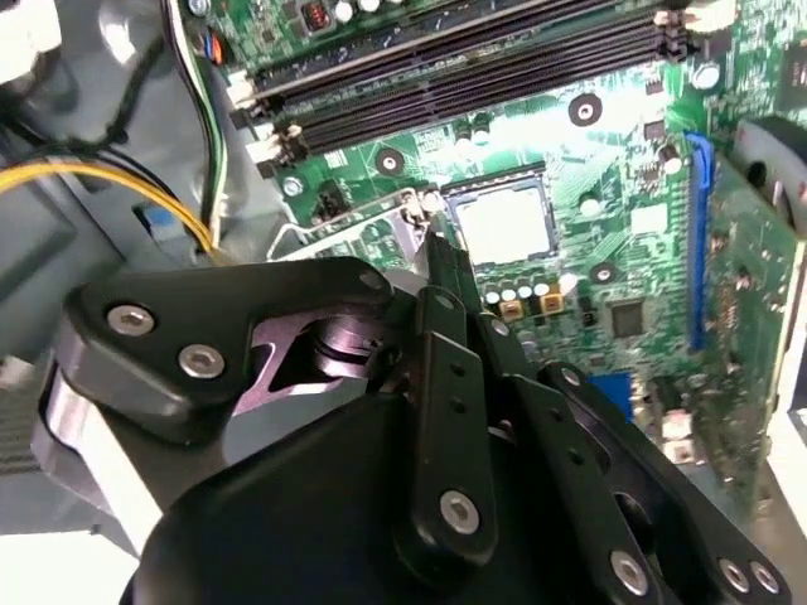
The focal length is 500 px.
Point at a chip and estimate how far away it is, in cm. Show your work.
Position in the image: (626, 314)
Endpoints: (612, 318), (643, 318)
Size in the image = 643 - 612 = 31 px
Physical size ~ 1.4 cm
Depth = focal length * physical size / size in the image = 500 * 1.4 / 31 = 22.6 cm
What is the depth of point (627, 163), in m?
0.188
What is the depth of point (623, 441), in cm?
10.3
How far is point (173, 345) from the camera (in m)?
0.073
